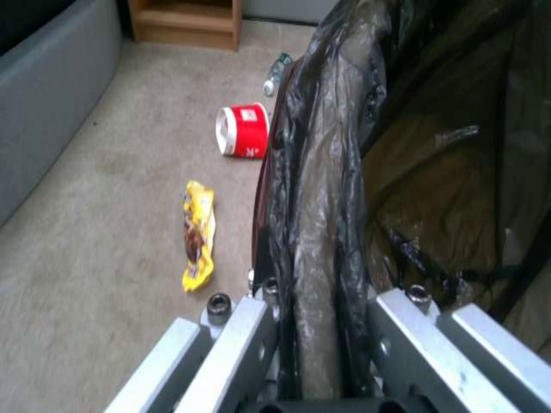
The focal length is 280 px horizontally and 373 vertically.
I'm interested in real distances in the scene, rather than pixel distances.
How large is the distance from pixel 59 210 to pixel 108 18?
498mm

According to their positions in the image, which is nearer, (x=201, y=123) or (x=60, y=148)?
(x=60, y=148)

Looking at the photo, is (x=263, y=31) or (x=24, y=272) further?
(x=263, y=31)

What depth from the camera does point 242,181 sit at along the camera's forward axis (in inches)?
25.38

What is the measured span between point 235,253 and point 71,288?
0.27m

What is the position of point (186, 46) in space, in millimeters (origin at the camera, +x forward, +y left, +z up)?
(1001, 314, 442)

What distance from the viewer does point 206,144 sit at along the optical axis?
0.72 meters

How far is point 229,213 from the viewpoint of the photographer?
589 millimetres

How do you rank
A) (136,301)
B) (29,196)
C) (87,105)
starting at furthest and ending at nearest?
(87,105), (29,196), (136,301)

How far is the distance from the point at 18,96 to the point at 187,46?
59.1cm

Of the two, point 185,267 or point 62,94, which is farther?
point 62,94

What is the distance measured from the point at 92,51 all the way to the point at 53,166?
26.6 centimetres

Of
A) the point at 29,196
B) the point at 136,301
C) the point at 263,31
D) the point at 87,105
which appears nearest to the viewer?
the point at 136,301

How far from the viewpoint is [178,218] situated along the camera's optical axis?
570mm

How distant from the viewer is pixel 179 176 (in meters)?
0.64

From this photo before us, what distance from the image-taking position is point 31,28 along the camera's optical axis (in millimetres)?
564

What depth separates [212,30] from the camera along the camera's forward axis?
3.330 ft

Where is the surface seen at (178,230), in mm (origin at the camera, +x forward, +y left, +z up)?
(553, 189, -28)

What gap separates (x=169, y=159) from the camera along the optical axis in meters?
0.67

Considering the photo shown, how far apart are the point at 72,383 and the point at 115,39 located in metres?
0.77

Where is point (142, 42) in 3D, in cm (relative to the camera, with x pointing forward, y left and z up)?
(98.9, 46.7, 45.0)

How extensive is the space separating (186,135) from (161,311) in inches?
15.33

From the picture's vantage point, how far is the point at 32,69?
1.770ft
